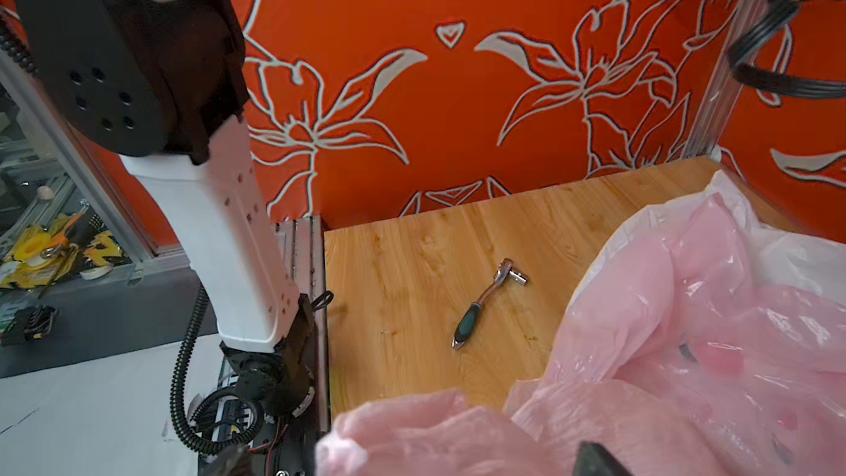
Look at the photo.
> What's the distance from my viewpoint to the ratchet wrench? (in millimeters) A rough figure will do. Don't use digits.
Five hundred eighty millimetres.
